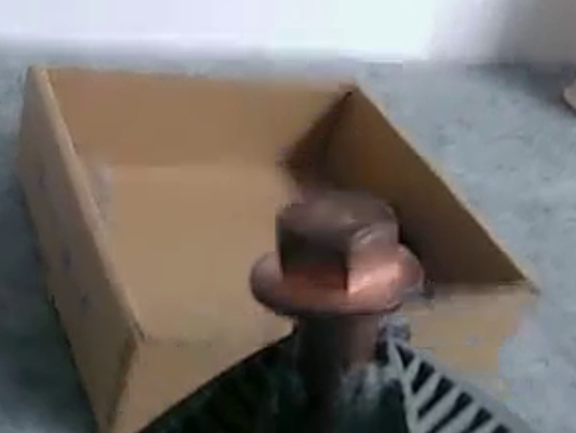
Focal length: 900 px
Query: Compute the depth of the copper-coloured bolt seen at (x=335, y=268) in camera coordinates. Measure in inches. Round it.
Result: 4 inches
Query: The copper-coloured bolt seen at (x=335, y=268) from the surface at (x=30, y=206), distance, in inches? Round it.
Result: 11 inches
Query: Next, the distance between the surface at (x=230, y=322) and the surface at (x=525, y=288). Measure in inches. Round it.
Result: 4 inches
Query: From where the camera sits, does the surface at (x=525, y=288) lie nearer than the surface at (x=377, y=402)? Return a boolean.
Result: False
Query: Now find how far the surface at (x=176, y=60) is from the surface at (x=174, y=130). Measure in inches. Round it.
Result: 5 inches
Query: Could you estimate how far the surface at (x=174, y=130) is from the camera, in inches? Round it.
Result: 16 inches
